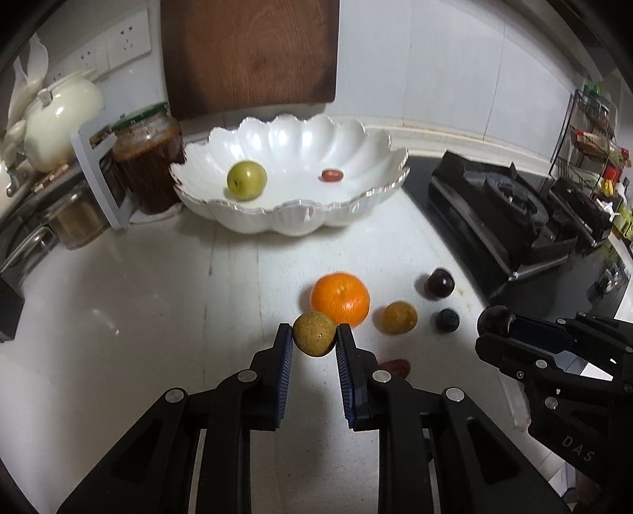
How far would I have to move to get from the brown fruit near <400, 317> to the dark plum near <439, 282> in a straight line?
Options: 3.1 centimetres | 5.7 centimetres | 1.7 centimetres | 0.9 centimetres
5.7 centimetres
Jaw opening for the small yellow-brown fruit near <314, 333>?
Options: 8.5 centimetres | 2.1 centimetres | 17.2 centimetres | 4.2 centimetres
2.1 centimetres
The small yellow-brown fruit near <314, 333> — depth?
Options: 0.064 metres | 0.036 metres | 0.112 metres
0.112 metres
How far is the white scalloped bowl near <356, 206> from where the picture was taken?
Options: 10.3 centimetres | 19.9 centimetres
19.9 centimetres
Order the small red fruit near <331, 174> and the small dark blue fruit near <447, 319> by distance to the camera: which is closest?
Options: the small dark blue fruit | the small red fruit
the small dark blue fruit
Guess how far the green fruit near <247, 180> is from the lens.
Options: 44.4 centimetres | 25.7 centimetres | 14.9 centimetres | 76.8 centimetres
25.7 centimetres
